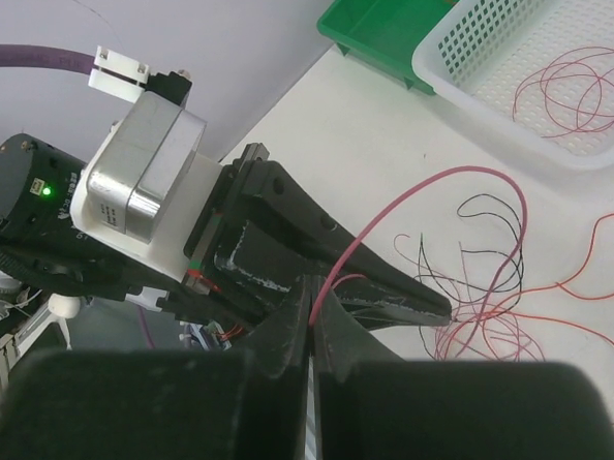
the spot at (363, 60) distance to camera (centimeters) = 67.6
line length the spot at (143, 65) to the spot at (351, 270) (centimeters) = 12.5
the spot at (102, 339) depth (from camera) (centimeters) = 73.8
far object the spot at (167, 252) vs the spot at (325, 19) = spot at (325, 19)
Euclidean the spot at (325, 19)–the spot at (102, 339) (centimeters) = 68.5
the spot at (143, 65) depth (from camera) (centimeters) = 14.5
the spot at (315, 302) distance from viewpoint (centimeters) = 11.3
